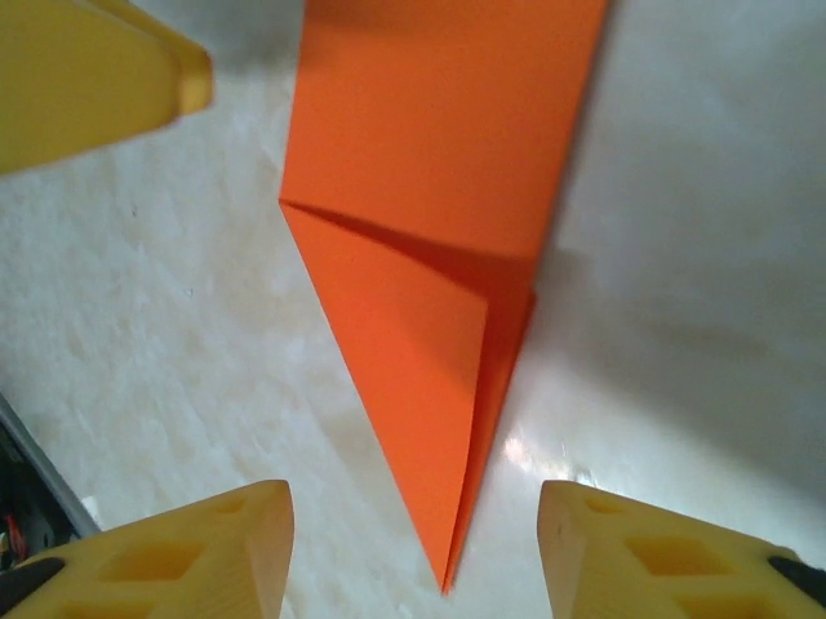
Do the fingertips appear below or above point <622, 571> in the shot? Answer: above
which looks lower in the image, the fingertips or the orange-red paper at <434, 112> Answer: the fingertips
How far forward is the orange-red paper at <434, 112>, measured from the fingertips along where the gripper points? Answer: about 8 cm
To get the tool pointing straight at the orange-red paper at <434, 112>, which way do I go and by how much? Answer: right by 1 cm / up by 6 cm
